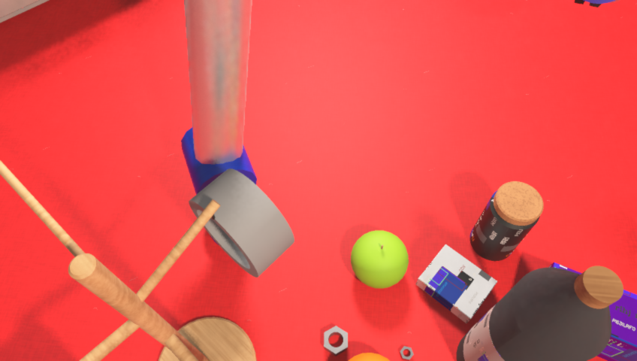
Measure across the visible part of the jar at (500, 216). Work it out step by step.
Actual size ≈ 6.4 cm
Edge pixels: (486, 205), (524, 237)
Size in the image = √((524 - 486)² + (237 - 205)²) = 50 px
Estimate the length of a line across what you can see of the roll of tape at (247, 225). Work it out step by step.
Actual size ≈ 9.4 cm
Edge pixels: (209, 183), (277, 258)
Size in the image = √((277 - 209)² + (258 - 183)²) = 101 px
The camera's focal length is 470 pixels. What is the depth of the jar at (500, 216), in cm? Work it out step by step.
Depth = focal length · actual size / size in the image = 470 · 6.4 / 50 = 60.2 cm
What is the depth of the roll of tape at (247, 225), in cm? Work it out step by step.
Depth = focal length · actual size / size in the image = 470 · 9.4 / 101 = 43.7 cm
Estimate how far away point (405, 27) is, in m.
0.981
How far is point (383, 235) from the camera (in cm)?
65.7
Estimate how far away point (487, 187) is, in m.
0.775
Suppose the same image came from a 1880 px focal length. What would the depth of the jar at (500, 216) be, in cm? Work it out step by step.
Depth = focal length · actual size / size in the image = 1880 · 6.4 / 50 = 240.6 cm
